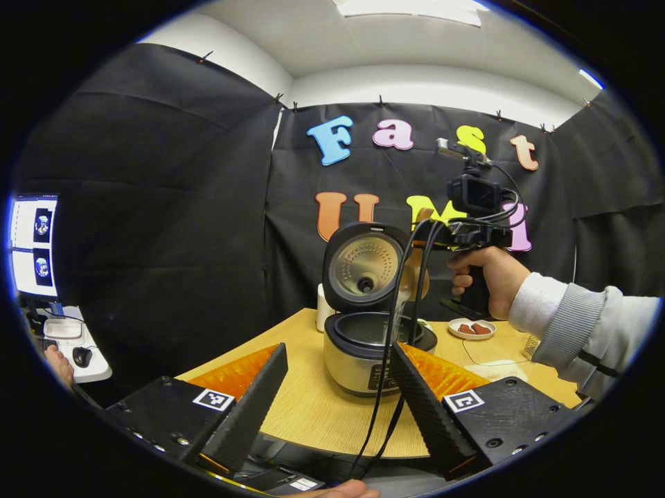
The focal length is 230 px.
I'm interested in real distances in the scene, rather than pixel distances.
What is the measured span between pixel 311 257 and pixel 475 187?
869 millimetres

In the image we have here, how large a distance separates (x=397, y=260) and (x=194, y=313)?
832mm

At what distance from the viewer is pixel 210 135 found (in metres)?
0.744

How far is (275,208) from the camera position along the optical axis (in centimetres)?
110.5

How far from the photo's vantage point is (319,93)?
124.8 cm

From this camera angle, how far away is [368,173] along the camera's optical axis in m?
1.065

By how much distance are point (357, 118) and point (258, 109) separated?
575 mm

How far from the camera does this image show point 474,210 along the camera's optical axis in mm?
257

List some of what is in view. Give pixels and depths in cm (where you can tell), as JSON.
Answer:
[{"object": "wooden table", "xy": [315, 408], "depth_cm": 31.7}, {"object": "white cylinder", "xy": [321, 308], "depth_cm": 71.7}, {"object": "rice cooker", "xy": [356, 363], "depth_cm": 33.8}, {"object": "monitor", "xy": [34, 245]}, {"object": "spoon", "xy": [413, 273]}]

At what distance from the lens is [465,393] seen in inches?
2.48

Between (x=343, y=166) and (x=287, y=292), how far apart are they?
0.796m

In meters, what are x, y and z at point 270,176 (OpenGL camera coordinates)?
(-0.345, 0.449, -1.125)

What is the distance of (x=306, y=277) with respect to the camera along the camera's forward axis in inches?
41.52

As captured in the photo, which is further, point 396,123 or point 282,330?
point 396,123

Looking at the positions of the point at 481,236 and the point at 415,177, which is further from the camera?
the point at 415,177

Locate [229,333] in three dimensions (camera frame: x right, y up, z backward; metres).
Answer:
(-0.495, -0.449, -0.900)

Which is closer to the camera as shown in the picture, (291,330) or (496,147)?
(291,330)

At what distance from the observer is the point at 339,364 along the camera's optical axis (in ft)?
1.201
